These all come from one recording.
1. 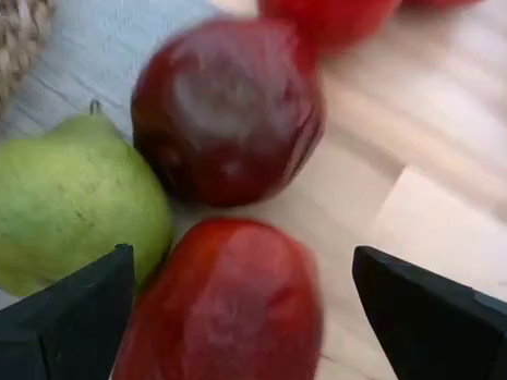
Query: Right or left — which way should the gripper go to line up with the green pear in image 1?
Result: left
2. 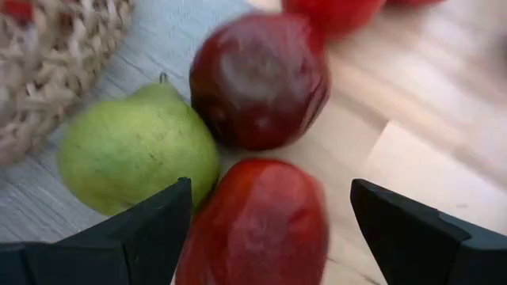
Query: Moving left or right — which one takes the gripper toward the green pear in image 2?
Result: left
